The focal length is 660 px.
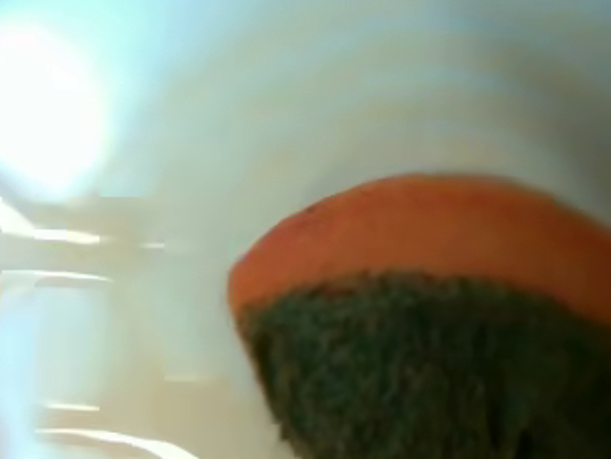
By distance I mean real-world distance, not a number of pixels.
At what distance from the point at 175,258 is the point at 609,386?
0.061 meters

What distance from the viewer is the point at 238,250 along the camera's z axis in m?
0.093

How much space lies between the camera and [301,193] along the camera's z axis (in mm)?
91

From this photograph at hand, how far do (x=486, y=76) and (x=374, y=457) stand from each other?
0.050 meters

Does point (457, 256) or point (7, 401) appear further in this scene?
point (7, 401)

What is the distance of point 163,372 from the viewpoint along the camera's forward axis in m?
0.098

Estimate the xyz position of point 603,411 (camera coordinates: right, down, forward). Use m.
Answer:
(0.039, 0.024, 0.080)

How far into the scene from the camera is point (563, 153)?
86 millimetres

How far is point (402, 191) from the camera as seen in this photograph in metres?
0.088

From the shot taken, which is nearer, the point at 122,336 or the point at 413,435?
the point at 413,435

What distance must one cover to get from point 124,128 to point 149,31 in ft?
0.042

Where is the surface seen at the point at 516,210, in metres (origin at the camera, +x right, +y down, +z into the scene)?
(0.028, -0.003, 0.085)

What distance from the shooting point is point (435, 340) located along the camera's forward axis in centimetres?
7.3

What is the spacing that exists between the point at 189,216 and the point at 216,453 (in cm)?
3.6

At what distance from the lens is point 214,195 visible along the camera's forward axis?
9.2 centimetres

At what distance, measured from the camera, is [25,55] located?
0.298 feet

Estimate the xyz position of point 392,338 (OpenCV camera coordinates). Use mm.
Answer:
(10, 12, 74)

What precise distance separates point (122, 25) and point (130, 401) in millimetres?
52

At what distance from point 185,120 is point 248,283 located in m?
0.023

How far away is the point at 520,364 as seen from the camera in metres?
0.074
